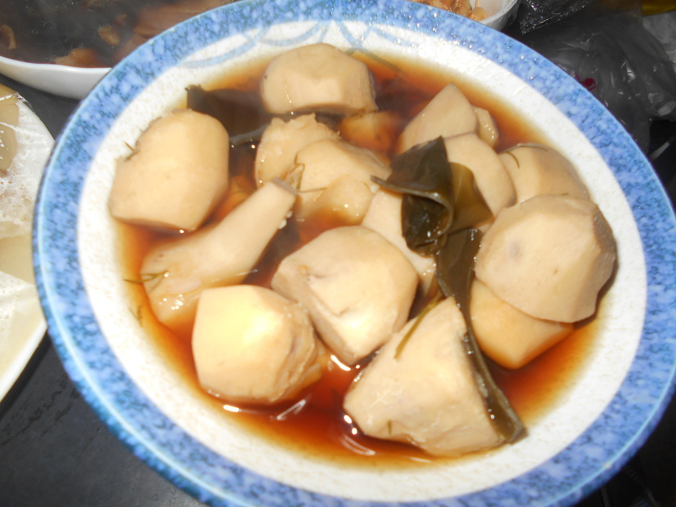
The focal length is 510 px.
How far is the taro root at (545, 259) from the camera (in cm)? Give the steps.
Edge pixels: (475, 260), (615, 260)
Physical size ≈ 4.9 cm
Apparent size = 615 - 475 = 140 px
Depth = focal length * physical size / apparent size = 510 * 4.9 / 140 = 17.9 cm
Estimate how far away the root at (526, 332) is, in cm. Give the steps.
Edge pixels: (472, 284), (571, 331)
Physical size ≈ 4.5 cm
Apparent size = sqrt((571 - 472)^2 + (331 - 284)^2) = 110 px
Depth = focal length * physical size / apparent size = 510 * 4.5 / 110 = 20.9 cm
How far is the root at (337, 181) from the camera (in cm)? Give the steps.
Edge pixels: (287, 177), (387, 177)
Physical size ≈ 4.4 cm
Apparent size = 387 - 287 = 100 px
Depth = focal length * physical size / apparent size = 510 * 4.4 / 100 = 22.4 cm
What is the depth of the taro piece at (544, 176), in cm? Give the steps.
Edge pixels: (499, 154), (589, 199)
Physical size ≈ 4.2 cm
Apparent size = sqrt((589 - 499)^2 + (199 - 154)^2) = 101 px
Depth = focal length * physical size / apparent size = 510 * 4.2 / 101 = 21.2 cm
